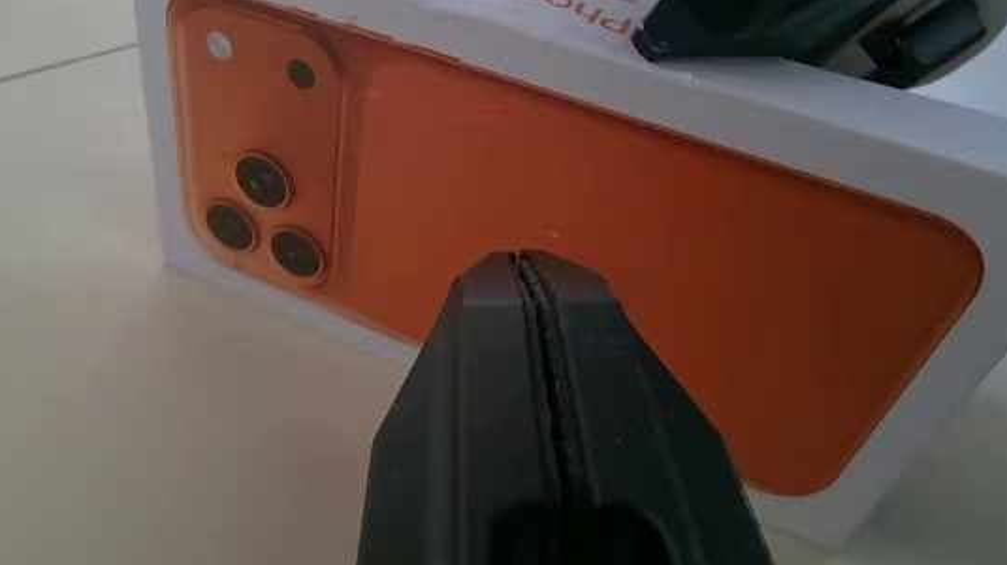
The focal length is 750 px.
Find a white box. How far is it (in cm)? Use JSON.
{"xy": [902, 177], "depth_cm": 11.9}
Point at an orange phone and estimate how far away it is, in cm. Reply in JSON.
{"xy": [358, 164], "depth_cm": 16.6}
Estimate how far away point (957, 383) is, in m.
0.134
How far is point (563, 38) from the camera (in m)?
0.128
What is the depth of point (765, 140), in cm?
12.2
